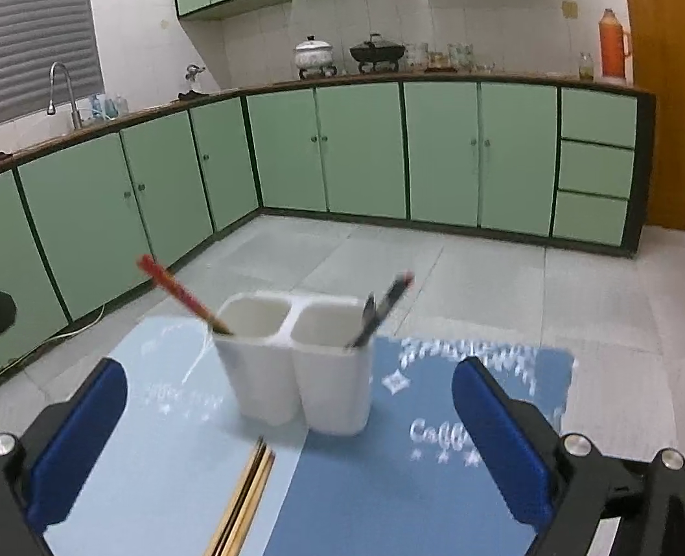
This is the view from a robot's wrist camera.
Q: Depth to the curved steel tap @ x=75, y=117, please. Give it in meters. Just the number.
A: 1.5
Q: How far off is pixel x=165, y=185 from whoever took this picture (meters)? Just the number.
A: 1.7
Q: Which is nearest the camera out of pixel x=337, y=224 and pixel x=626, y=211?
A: pixel x=626, y=211
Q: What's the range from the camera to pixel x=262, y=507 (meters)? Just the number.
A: 0.3
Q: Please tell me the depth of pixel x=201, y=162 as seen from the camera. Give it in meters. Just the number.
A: 1.9
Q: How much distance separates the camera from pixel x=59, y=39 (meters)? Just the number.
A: 1.4
